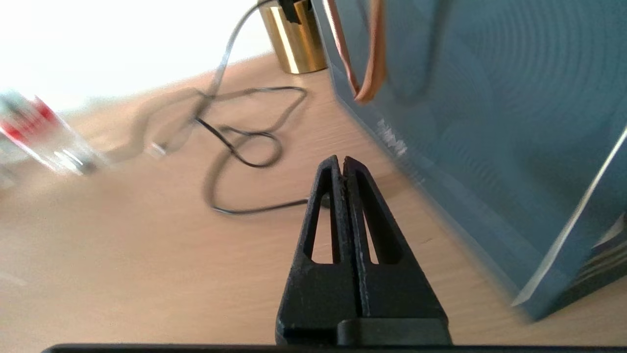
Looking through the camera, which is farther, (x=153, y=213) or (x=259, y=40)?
(x=259, y=40)

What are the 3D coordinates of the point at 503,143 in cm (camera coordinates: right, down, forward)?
(9.2, -1.7, 15.3)

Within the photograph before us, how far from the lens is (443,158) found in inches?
8.40

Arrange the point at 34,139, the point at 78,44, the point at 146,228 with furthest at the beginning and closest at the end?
1. the point at 78,44
2. the point at 34,139
3. the point at 146,228

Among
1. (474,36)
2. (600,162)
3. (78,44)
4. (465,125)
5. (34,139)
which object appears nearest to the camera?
(600,162)

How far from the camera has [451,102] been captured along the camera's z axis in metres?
0.17

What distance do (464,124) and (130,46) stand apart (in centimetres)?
62.3

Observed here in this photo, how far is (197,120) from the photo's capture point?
47.7 cm

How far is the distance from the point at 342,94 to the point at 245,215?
179mm

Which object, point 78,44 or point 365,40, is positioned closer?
point 365,40

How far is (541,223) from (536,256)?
0.03m

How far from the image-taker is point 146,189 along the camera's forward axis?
1.305ft

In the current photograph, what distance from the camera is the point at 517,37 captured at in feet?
0.39

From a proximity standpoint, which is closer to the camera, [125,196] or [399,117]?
[399,117]

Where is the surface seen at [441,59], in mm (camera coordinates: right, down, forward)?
(67, -63, 166)

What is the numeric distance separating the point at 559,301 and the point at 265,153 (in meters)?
0.30

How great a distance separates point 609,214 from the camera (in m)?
0.12

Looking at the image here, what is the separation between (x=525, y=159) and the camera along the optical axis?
0.14 m

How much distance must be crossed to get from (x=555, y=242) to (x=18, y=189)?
0.67m

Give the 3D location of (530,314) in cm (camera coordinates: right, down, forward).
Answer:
(13.6, 8.6, 19.6)

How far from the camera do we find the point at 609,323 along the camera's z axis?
0.19 metres

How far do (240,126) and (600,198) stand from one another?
0.39m

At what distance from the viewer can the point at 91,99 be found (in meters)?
0.64
